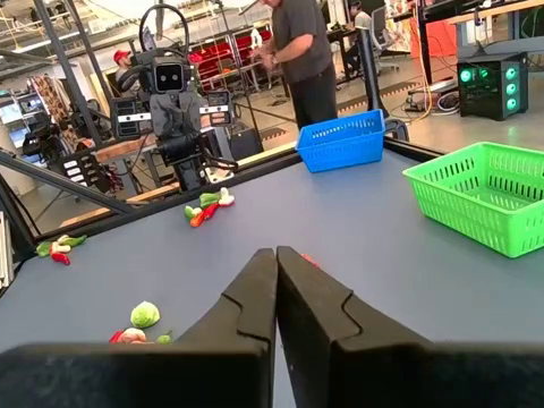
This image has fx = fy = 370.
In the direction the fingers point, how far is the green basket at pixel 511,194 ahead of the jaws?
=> 296 millimetres
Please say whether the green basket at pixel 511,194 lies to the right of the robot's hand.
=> yes
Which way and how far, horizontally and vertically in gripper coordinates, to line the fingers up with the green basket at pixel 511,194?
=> right: 302 millimetres, down: 80 millimetres
